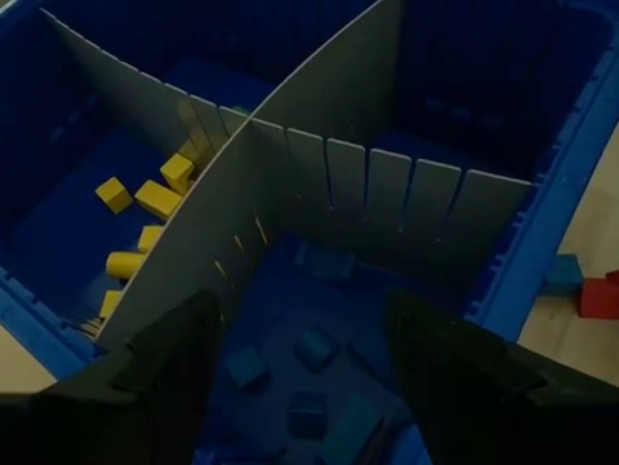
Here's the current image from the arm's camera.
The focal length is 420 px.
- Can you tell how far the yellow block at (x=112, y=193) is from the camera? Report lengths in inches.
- The yellow block at (x=112, y=193) sits 20.8 in from the camera.
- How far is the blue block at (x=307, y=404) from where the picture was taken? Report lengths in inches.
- From the viewpoint of this photo, the blue block at (x=307, y=404) is 14.8 in away.
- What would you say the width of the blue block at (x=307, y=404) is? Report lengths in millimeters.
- The blue block at (x=307, y=404) is roughly 33 mm across.
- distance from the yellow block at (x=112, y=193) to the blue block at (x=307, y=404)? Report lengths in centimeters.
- The yellow block at (x=112, y=193) and the blue block at (x=307, y=404) are 34.5 cm apart.
